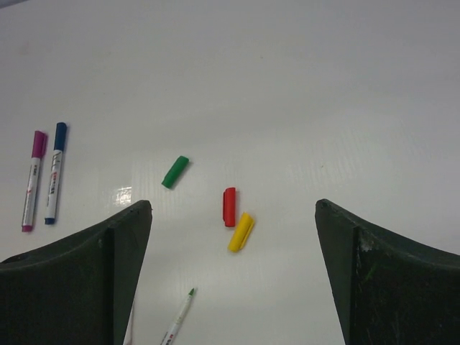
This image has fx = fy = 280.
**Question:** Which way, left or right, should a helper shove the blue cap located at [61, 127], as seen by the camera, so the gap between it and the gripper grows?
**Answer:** Left

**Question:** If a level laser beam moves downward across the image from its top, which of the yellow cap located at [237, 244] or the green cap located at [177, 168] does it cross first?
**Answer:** The green cap

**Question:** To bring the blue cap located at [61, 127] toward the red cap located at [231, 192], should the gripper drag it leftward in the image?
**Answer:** No

